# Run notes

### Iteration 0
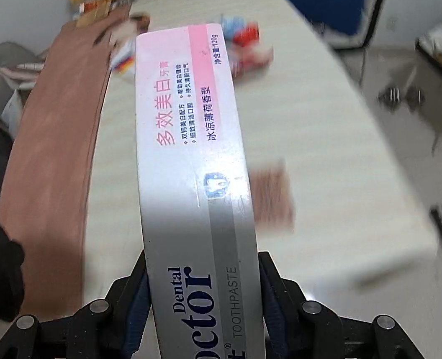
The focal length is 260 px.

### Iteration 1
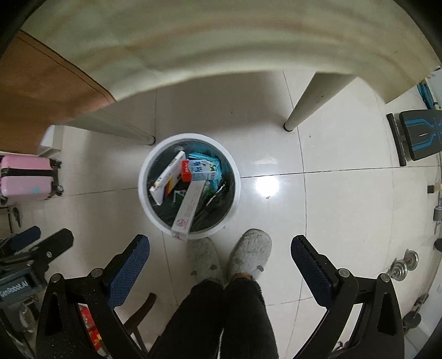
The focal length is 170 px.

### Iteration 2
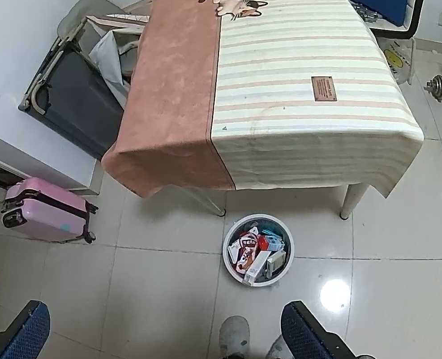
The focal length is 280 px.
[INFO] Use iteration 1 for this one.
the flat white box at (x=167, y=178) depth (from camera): 0.411 m
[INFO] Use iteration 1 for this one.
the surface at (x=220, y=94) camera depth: 0.614 m
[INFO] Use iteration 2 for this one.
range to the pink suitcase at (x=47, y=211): 1.128 m
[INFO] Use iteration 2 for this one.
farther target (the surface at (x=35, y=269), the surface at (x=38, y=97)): the surface at (x=35, y=269)
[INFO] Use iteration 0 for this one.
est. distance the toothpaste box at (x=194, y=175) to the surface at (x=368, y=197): 0.255 m
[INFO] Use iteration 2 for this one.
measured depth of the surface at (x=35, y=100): 1.008 m
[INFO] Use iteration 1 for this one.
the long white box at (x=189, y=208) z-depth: 0.373 m
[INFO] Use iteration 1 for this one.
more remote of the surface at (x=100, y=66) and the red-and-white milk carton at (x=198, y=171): the red-and-white milk carton at (x=198, y=171)
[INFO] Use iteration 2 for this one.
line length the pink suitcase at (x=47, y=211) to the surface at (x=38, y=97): 0.564 m
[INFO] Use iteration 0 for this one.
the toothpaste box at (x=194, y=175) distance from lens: 0.102 m
